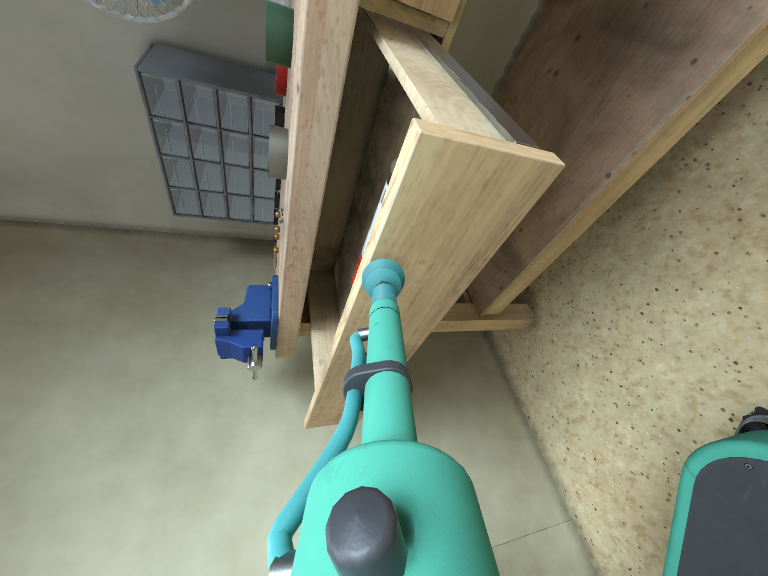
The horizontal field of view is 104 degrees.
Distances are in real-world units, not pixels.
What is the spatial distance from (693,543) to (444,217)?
690 mm

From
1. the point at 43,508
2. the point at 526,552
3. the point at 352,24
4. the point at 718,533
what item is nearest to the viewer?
the point at 352,24

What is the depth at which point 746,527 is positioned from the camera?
0.43 metres

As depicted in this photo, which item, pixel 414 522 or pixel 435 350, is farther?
pixel 435 350

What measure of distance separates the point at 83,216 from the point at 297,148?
1.13 m

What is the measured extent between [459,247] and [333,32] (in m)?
0.25

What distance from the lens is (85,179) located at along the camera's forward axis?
0.95m

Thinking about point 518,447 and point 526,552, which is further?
point 518,447

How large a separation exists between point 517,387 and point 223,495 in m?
1.01

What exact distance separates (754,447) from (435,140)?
634mm

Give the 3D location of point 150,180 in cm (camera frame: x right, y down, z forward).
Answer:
(-76.3, -35.1, 99.3)

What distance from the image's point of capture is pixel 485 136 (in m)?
0.20

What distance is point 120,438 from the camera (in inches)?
29.25

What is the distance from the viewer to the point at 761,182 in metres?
0.60

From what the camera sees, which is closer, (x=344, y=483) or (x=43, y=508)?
(x=344, y=483)

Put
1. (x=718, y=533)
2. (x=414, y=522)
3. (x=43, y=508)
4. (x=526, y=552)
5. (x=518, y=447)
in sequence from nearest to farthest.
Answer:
(x=414, y=522)
(x=718, y=533)
(x=43, y=508)
(x=526, y=552)
(x=518, y=447)

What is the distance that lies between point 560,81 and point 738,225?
1.629ft

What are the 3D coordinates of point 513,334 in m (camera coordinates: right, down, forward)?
(0.508, 0.182, 1.192)

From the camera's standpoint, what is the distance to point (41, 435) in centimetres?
70.4

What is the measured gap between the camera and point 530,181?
224 millimetres

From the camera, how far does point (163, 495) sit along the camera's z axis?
0.70 meters

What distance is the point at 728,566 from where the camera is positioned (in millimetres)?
448

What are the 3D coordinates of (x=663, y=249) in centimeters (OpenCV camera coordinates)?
(68.7, -9.5, 74.7)
